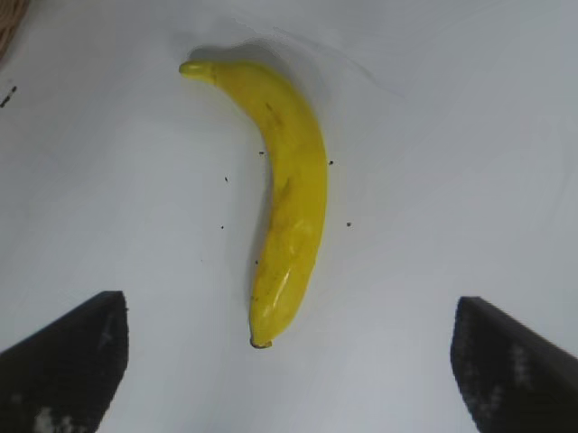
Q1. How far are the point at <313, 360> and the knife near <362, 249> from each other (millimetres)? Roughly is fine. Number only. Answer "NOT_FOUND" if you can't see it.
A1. NOT_FOUND

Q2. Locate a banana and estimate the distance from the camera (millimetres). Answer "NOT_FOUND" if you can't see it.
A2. <287, 193>, 282 mm

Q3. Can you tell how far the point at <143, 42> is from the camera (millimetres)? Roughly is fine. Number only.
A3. 309

